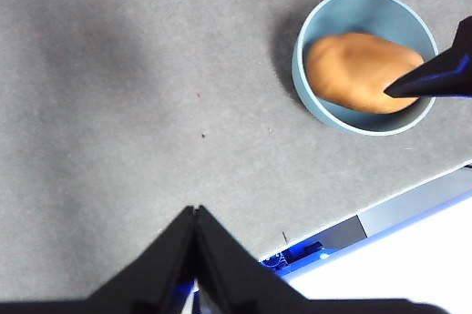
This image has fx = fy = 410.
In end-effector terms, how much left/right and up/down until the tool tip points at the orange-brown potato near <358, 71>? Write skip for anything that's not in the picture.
Move 5.0 inches to the right and 0.2 inches up.
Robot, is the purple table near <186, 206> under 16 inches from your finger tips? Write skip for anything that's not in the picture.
skip
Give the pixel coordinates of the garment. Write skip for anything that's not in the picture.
skip
